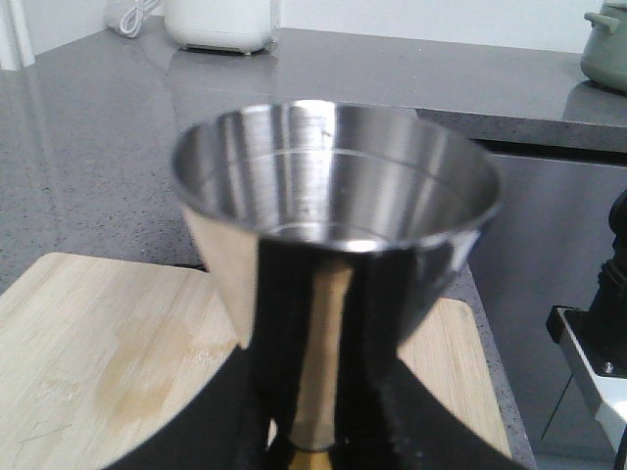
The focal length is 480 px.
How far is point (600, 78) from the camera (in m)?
0.897
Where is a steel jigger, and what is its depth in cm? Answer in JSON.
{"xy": [333, 215], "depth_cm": 12.0}
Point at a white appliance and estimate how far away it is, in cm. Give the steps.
Pixel: (221, 25)
Opposite edges: (165, 27), (278, 27)
Size in the image = 278 − 165 = 113 px
Real size ≈ 22.5 cm
Distance = focal length × real size ÷ size in the image = 480 × 22.5 ÷ 113 = 95.6 cm
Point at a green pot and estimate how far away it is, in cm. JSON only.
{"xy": [607, 48], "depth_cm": 86.9}
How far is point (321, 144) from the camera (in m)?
0.113
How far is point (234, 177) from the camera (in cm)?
10.3
